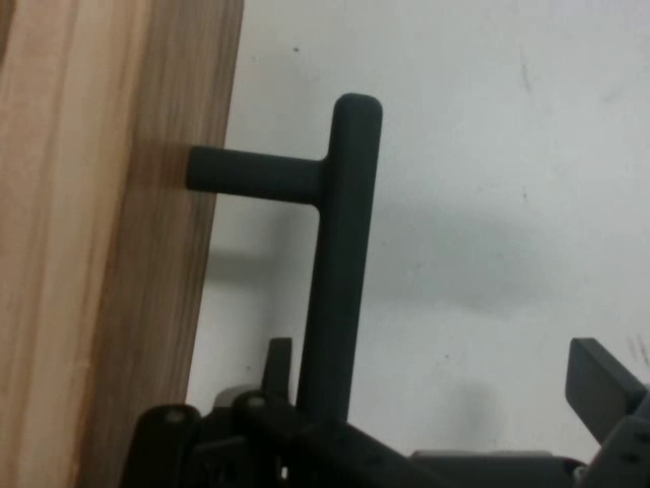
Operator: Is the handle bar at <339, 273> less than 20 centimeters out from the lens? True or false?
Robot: true
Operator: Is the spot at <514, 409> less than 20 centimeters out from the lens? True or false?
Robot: false
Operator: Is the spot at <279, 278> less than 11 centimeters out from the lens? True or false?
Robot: false
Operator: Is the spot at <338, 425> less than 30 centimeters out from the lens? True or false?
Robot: true
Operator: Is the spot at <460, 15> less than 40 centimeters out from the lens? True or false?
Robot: true
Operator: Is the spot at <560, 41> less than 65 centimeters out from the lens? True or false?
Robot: true
